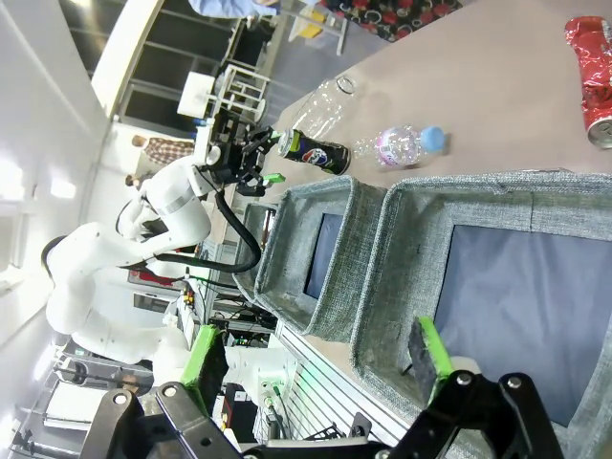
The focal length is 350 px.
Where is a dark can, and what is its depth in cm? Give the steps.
Location: (330, 157)
Edge pixels: (279, 140), (349, 163)
Size in pixels = sqrt((349 - 279)^2 + (163 - 140)^2) = 74 px
Real size: about 14.0 cm
Distance from the camera = focal length * real size / size in pixels = 350 * 14.0 / 74 = 66.2 cm
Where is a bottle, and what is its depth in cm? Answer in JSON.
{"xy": [403, 145], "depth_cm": 43.5}
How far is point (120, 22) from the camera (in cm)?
448.3
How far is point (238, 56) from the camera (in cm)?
506.6
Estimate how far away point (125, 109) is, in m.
5.10
